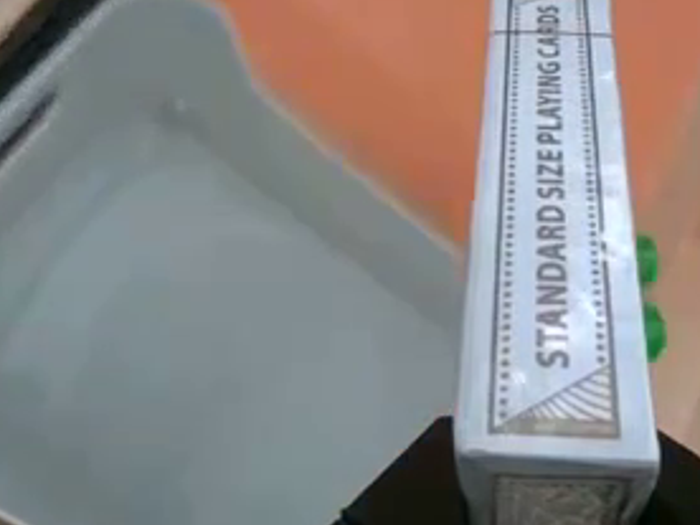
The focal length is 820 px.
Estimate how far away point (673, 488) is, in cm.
8.1
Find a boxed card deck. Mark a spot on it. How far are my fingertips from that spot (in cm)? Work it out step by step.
Where the fingertips would meet: at (536, 444), depth: about 11.0 cm
Boxed card deck: at (559, 239), depth: about 9.0 cm
Ahead = object depth - fingertip depth = 9.0 - 11.0 = -2.0 cm
Right of the fingertips: about 0.1 cm
Down from the fingertips: about -2.6 cm
Straight-line distance = sqrt(ahead^2 + right^2 + down^2) = sqrt((-2.0)^2 + 0.1^2 + (-2.6)^2) = 3.3 cm
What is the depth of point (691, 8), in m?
0.42
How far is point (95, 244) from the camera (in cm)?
27.4
